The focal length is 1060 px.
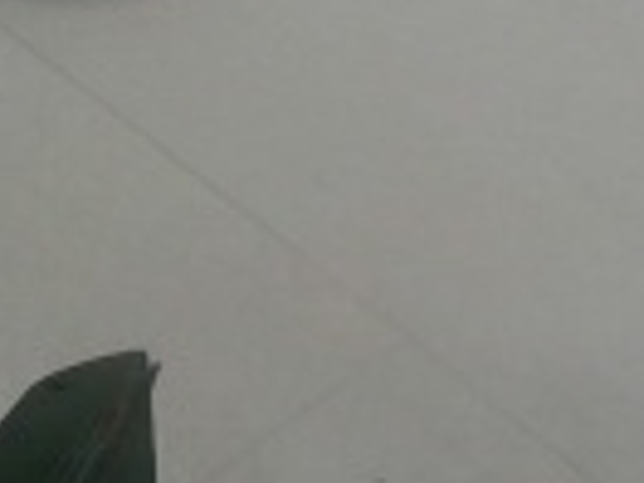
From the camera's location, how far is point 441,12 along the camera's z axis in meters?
0.272

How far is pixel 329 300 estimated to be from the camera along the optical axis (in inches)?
7.65

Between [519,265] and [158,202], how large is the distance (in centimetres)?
7.1

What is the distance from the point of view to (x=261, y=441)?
0.170m

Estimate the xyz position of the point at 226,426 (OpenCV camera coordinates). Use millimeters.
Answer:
(-15, 30, 172)

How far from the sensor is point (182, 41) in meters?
0.255

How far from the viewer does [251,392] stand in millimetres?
177

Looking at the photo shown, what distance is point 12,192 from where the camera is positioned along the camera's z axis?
21.2 centimetres

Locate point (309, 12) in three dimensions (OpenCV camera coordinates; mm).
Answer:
(-3, -55, 268)

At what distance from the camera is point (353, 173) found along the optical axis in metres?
0.222

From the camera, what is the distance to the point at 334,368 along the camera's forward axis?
182 millimetres

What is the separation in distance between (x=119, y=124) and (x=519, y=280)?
91mm

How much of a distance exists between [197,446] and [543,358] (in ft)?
0.207

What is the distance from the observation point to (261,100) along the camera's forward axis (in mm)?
239

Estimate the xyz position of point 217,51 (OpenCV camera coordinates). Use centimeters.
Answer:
(-2.4, -4.3, 25.2)
